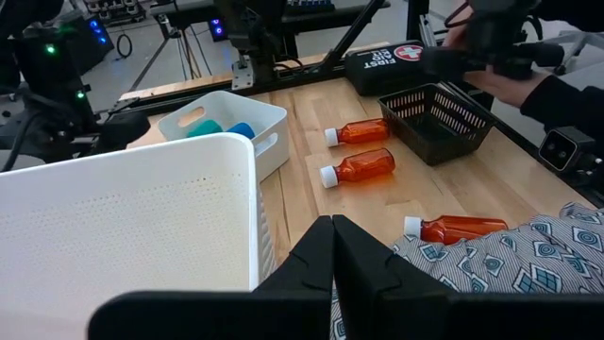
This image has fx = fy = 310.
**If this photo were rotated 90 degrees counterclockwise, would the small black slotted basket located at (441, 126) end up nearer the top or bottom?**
top

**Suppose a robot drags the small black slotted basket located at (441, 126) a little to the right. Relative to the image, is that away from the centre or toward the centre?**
away from the centre

